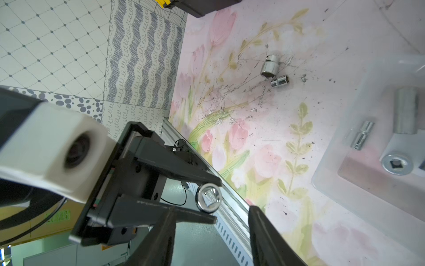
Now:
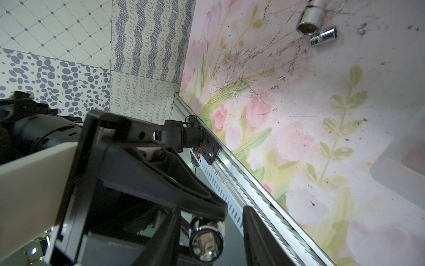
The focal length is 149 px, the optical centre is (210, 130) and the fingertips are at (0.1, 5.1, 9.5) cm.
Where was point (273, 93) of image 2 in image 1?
[249, 121]
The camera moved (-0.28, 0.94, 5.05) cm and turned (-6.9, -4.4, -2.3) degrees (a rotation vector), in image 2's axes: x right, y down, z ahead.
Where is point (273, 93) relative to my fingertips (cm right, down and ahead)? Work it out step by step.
Match in image 1: (249, 121)
Lens distortion: small, but non-square pixels can throw off triangulation
Depth: about 28.7 cm
Right of the camera: about 12.2 cm
Down from the camera: about -6.6 cm
Offset = (right, down, depth) - fingertips = (12.2, -6.6, 28.7) - (0.1, 5.1, 9.5) = (12.1, -11.7, 19.2) cm
Between the fingers? no
